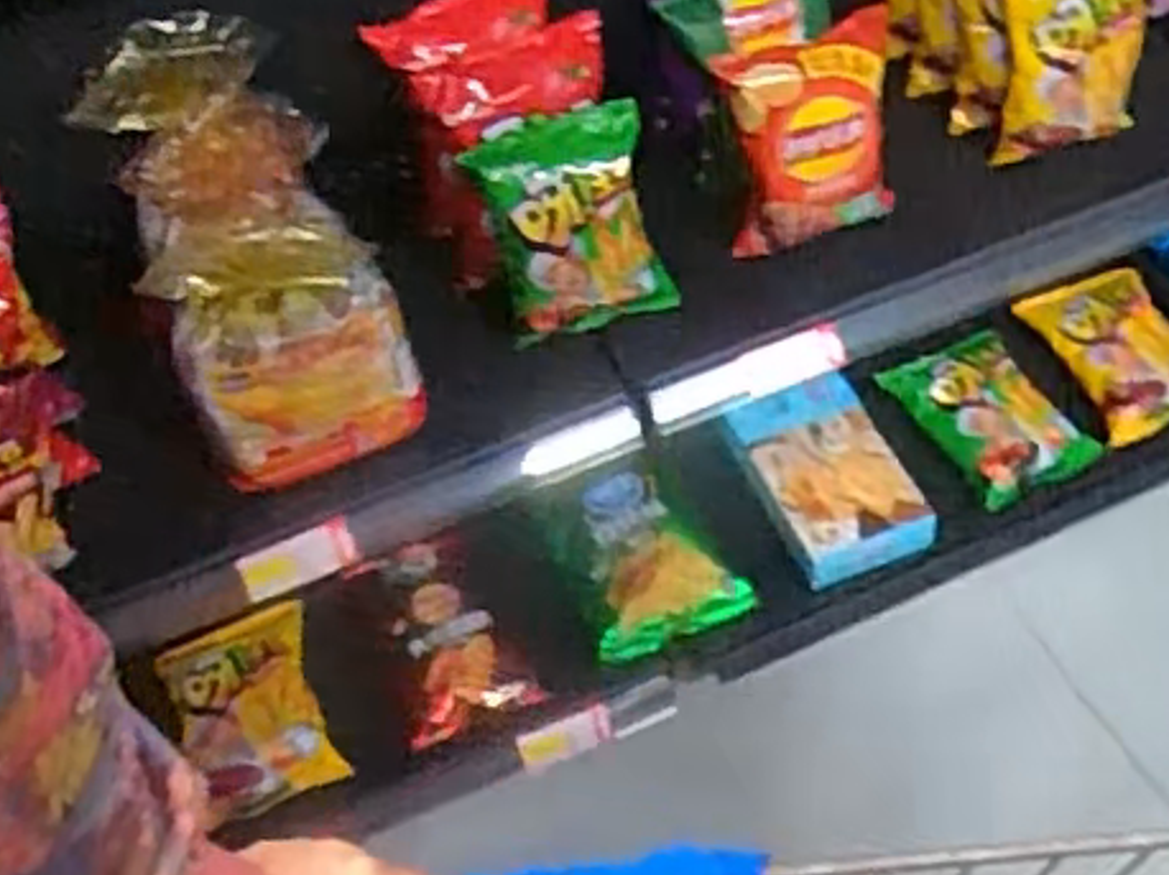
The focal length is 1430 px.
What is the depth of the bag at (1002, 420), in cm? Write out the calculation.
Edges: (874, 376), (1101, 456)
Real size: about 24.0 cm
Apparent size = sqrt((1101 - 874)^2 + (456 - 376)^2) = 241 px
Distance from the camera = focal length * real size / apparent size = 1430 * 24.0 / 241 = 142.4 cm
